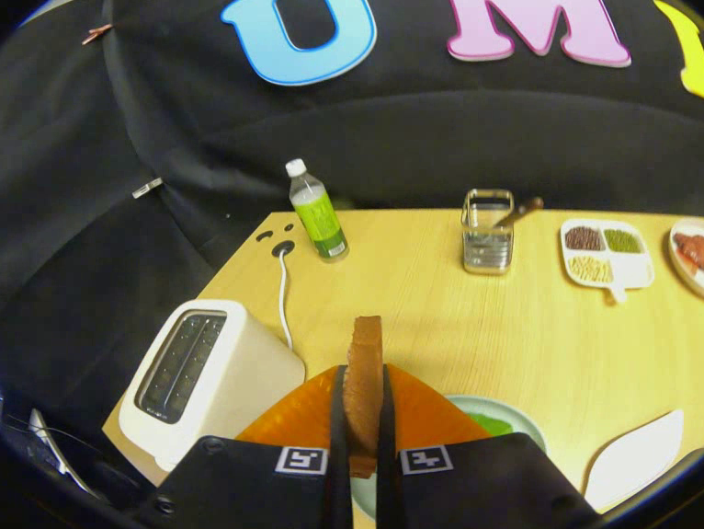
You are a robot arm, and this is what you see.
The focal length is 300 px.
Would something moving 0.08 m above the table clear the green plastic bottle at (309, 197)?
No.
